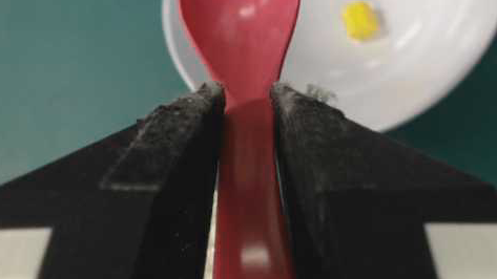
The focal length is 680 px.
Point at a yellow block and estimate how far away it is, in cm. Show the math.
Pixel: (359, 17)
Edge pixels: (353, 3), (368, 38)
Apparent size = √((368 − 353)² + (38 − 3)²) = 38 px
Actual size ≈ 1.9 cm
Distance from the camera = focal length × actual size ÷ apparent size = 680 × 1.9 ÷ 38 = 34.0 cm
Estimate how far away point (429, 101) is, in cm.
26.9
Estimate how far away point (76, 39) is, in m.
0.40
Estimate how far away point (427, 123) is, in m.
0.33
